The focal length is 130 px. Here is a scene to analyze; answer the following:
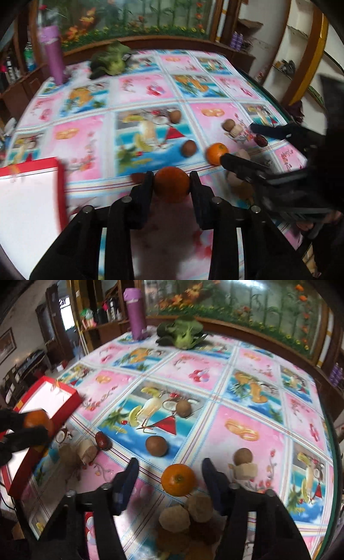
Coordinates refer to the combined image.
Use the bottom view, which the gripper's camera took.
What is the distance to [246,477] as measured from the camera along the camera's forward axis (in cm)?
11.5

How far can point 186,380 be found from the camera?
0.23 m

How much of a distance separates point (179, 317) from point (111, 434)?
324 millimetres

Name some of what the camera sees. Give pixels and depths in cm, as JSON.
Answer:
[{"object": "beige chunk", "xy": [87, 451], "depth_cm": 13.1}, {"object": "beige block", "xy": [245, 471], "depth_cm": 11.3}, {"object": "red date", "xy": [102, 440], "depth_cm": 15.0}]

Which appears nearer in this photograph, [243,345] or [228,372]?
[228,372]

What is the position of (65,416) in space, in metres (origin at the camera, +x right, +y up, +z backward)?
(-0.193, 0.017, -0.188)

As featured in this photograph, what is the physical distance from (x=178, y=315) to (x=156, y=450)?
133.2 centimetres

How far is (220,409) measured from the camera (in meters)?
0.19

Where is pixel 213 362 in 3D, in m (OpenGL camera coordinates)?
(0.103, 0.151, -0.279)

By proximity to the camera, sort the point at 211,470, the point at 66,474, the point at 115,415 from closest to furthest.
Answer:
the point at 211,470 → the point at 66,474 → the point at 115,415

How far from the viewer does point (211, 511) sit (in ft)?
0.30

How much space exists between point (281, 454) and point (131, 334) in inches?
22.59

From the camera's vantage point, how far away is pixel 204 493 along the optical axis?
122 mm

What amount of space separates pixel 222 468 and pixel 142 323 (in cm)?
50.6

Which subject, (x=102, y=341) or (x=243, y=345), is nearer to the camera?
(x=243, y=345)

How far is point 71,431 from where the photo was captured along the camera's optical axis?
175mm

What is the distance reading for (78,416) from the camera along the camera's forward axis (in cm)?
19.4

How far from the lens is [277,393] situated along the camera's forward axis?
0.708 ft
